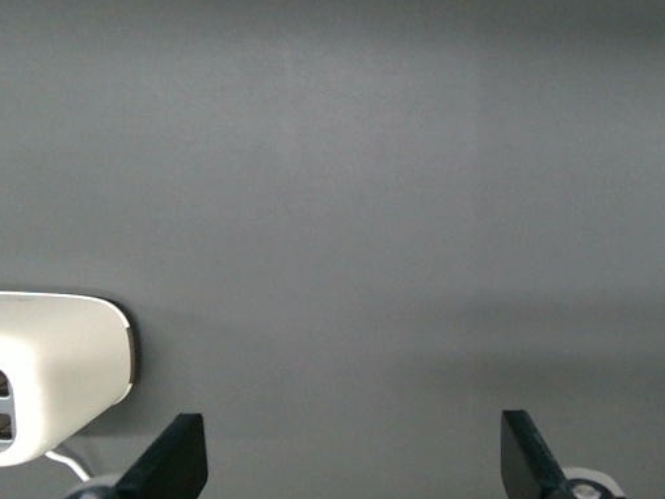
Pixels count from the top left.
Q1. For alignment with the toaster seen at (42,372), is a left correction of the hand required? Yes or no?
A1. Yes.

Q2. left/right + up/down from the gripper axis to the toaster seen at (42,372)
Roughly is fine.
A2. It's 30 cm left and 7 cm down.

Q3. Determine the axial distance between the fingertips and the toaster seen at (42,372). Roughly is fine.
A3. I'd say 29 cm.

